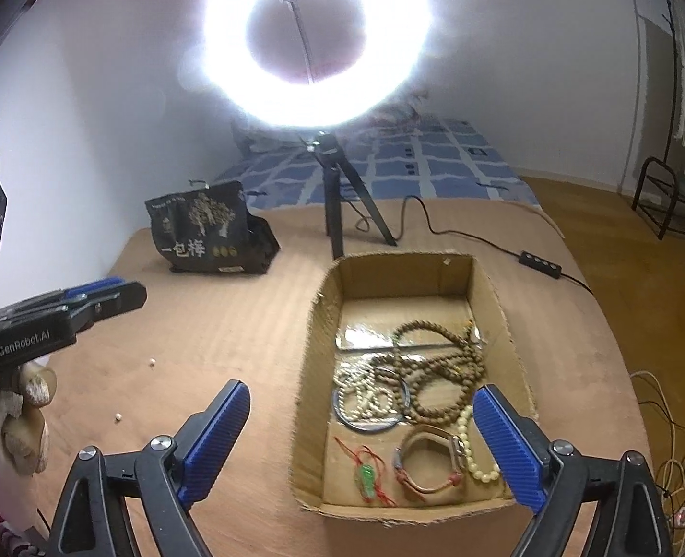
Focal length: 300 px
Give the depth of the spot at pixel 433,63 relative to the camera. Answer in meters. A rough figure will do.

Roughly 1.14 m.

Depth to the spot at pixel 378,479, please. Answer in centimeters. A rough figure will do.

20 cm from the camera.

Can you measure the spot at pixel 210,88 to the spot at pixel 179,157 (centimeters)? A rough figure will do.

Somewhere around 35 cm.

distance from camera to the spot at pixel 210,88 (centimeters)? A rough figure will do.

Looks like 88 cm.

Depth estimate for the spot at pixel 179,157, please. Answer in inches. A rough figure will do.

Estimated at 32 in.

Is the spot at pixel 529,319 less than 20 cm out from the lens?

No

